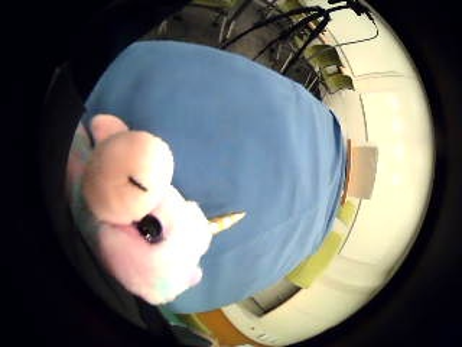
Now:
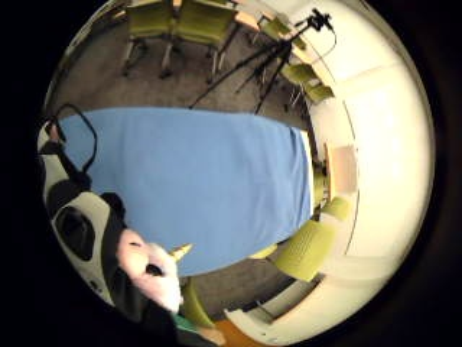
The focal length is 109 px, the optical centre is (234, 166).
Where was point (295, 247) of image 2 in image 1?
hidden
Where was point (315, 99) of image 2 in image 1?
[331, 87]
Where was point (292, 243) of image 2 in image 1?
hidden
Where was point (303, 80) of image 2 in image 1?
[323, 64]
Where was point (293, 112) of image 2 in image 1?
hidden
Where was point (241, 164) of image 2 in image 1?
[282, 173]
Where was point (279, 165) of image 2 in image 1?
[325, 171]
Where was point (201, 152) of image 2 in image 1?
[175, 142]
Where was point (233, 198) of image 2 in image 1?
[255, 246]
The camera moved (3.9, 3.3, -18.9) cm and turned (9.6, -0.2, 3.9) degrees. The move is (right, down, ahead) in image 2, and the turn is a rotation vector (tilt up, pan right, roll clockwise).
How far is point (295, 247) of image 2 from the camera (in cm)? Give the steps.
Match in image 1: hidden, so can't triangulate
Estimated depth: about 65.9 cm
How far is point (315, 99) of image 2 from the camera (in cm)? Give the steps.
Match in image 1: (331, 87)
Lens distortion: too large to triangulate
Estimated depth: about 141.2 cm
